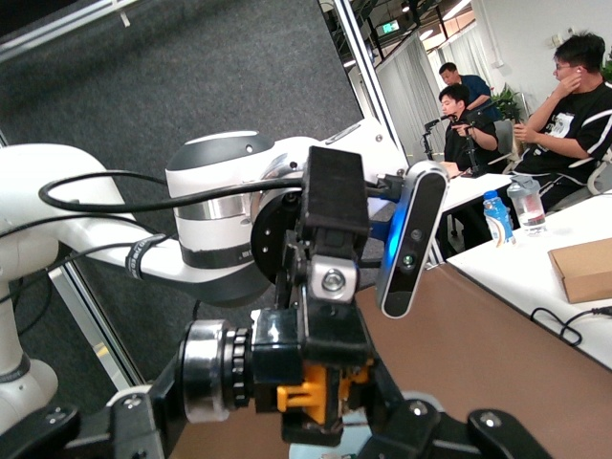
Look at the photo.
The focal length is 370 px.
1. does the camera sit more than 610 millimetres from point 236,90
Yes.
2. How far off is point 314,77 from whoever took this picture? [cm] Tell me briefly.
The camera is separated from point 314,77 by 126.0 centimetres.
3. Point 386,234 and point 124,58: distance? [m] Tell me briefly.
The vector from point 386,234 to point 124,58 has a length of 1.304 metres.
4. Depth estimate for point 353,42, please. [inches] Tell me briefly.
The camera is separated from point 353,42 by 45.4 inches.
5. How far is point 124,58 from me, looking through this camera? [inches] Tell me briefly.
The distance from the camera to point 124,58 is 47.6 inches.
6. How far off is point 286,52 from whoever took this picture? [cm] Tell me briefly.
The range from the camera to point 286,52 is 124.3 centimetres.
